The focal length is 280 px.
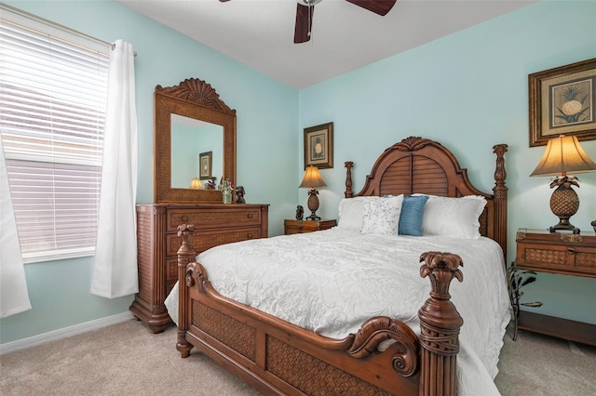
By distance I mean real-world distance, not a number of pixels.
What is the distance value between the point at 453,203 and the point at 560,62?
1447mm

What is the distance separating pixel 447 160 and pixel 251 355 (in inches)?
100

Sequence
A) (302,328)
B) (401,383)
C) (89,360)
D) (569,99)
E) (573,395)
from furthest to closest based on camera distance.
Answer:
(569,99)
(89,360)
(573,395)
(302,328)
(401,383)

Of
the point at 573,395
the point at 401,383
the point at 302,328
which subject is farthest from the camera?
the point at 573,395

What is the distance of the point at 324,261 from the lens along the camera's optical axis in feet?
4.58

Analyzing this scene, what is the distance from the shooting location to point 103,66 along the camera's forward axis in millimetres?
2412

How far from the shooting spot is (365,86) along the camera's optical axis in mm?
3566

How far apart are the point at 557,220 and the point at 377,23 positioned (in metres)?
2.36

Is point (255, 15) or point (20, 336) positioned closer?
point (20, 336)

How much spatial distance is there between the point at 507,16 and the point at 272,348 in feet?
11.1

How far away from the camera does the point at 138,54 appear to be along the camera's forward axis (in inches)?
103

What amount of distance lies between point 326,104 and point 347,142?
683mm

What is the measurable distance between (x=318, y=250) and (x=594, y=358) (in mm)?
2011

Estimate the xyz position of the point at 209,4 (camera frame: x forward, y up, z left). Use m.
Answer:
(2.47, 1.70, 0.78)

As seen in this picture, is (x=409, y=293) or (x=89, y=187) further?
(x=89, y=187)

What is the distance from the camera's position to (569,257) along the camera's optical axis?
77.0 inches

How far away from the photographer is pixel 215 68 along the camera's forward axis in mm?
3262

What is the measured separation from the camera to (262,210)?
313 centimetres

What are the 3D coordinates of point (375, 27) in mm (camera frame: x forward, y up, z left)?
(2775, 1678, -764)

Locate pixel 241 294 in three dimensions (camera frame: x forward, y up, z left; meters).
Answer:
(1.49, -0.51, 0.30)

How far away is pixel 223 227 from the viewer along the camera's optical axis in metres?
2.74

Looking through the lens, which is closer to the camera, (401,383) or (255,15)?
(401,383)

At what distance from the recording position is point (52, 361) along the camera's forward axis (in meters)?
1.85
